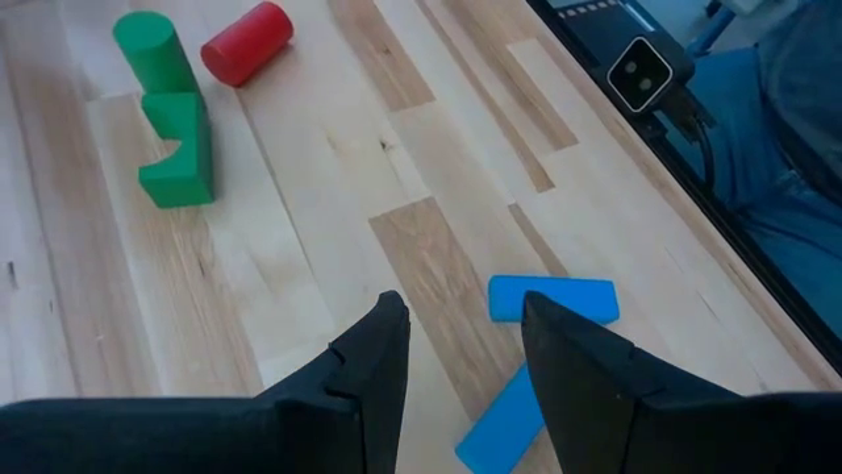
To hide the red block near <244, 46>, which half of the photo should you cover, the right or left?
=> left
If this photo were flipped vertically, top to bottom, would the red block near <244, 46> be on the left or right side of the long blue block near <492, 448>?
=> left
Reading the photo as a north-up map, which of the red block near <244, 46> or the long blue block near <492, 448> would you reach first when walking in from its northern edge?
=> the red block
